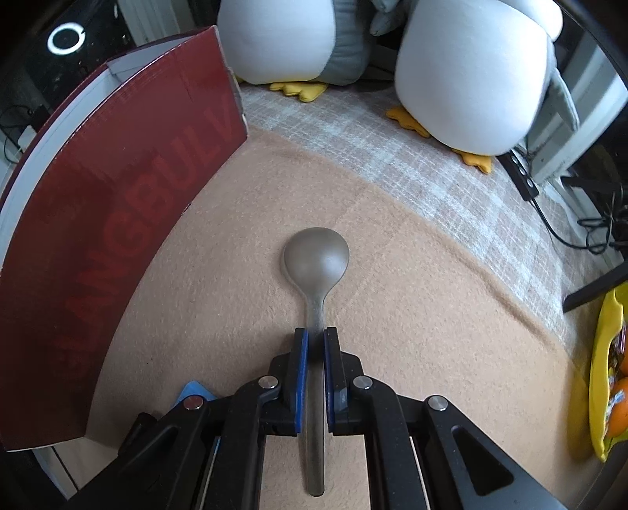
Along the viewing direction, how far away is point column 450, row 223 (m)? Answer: Roughly 0.151 meters from the viewpoint.
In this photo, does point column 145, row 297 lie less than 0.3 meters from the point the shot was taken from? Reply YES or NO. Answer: YES
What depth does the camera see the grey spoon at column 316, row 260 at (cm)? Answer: Its depth is about 13.6 centimeters.
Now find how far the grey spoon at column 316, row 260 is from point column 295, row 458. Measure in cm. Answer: Around 11.8 centimeters, point to point.
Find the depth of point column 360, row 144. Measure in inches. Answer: It's about 6.7 inches away.
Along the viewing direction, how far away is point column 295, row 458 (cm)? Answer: Roughly 11.0 centimeters.
